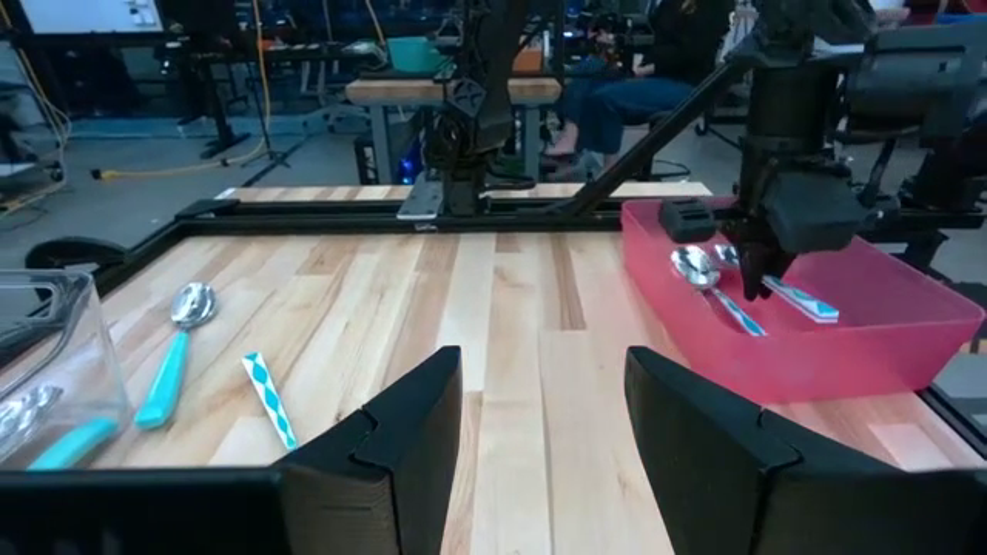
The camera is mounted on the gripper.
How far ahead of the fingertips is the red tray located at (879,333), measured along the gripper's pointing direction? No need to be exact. 0.20 m
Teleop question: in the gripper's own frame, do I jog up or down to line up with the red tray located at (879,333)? down
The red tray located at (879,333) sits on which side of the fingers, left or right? right
